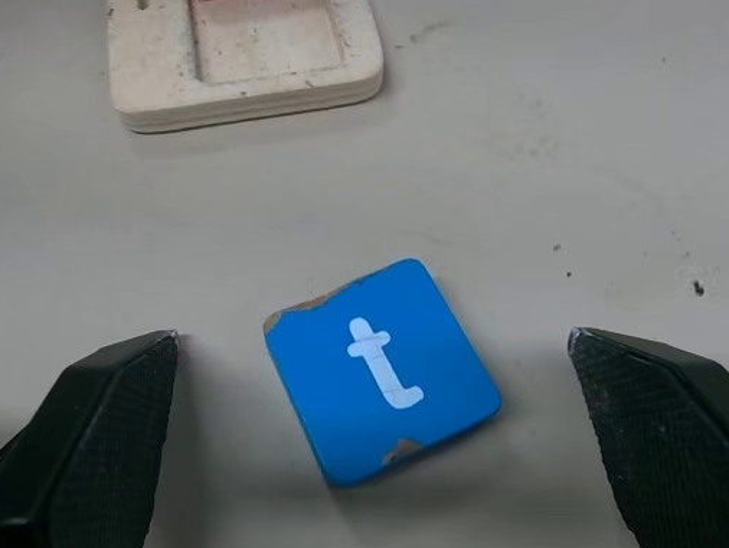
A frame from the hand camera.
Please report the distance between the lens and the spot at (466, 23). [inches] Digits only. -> 5.3
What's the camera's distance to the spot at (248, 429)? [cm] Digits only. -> 9.2
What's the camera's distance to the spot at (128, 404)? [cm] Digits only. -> 7.3
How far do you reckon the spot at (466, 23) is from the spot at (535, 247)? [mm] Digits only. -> 59
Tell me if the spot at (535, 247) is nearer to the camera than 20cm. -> Yes.
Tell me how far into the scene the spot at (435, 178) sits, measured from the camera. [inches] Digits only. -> 4.6
